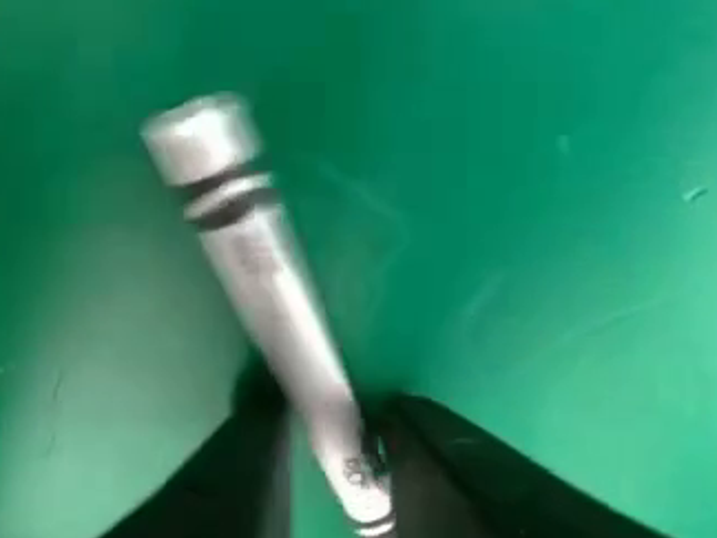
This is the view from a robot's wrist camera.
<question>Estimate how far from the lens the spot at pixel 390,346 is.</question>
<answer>Depth: 0.100 m.</answer>
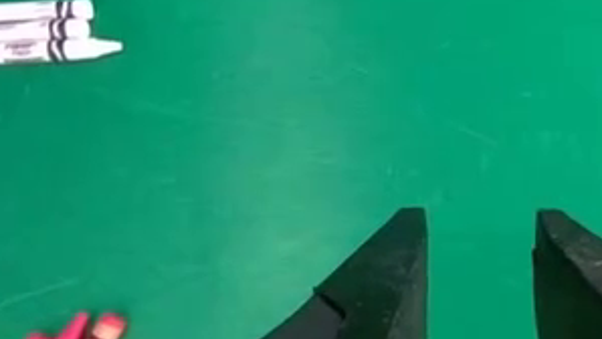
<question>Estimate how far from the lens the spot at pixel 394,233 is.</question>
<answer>Depth: 0.094 m.</answer>
